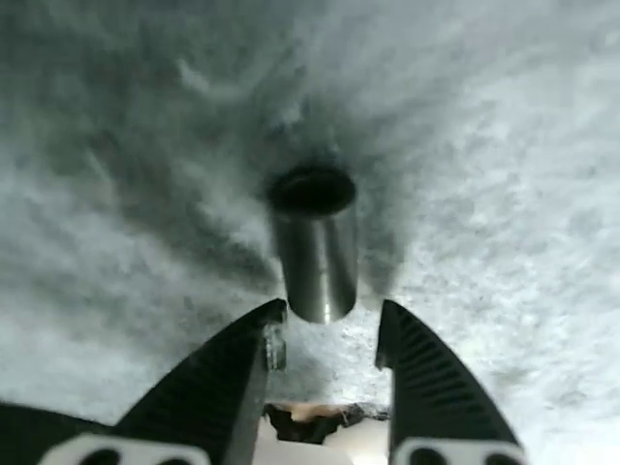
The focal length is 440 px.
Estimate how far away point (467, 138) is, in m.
0.090
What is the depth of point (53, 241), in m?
0.114
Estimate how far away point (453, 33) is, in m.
0.077
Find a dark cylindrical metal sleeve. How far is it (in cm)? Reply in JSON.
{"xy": [313, 199], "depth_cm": 9.4}
